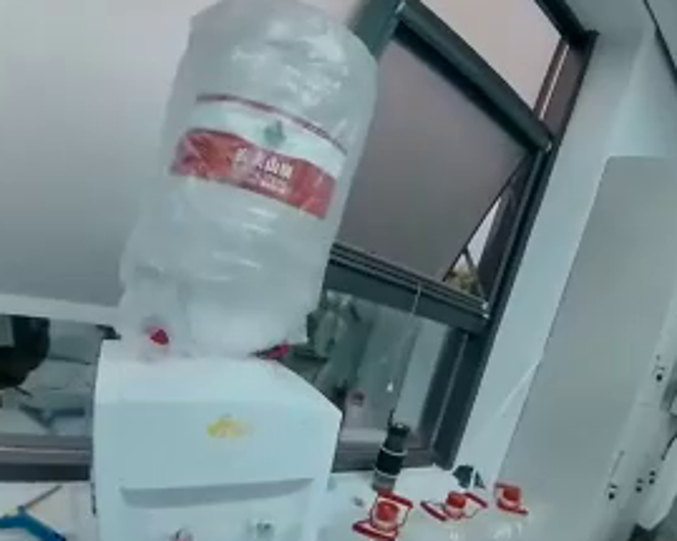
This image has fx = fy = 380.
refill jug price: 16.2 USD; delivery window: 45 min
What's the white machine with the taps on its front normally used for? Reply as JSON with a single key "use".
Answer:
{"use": "dispensing drinking water"}
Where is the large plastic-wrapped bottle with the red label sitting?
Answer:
On top of the white dispenser
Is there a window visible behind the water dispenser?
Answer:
Yes, there's a dark-framed window behind it.
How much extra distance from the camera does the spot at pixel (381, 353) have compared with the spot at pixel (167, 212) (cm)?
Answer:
The spot at pixel (381, 353) sits 104.5 cm further back.
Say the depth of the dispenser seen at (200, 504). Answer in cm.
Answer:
The dispenser seen at (200, 504) sits about 43.7 cm away.
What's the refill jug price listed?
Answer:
The refill jug price is 16.2 USD.
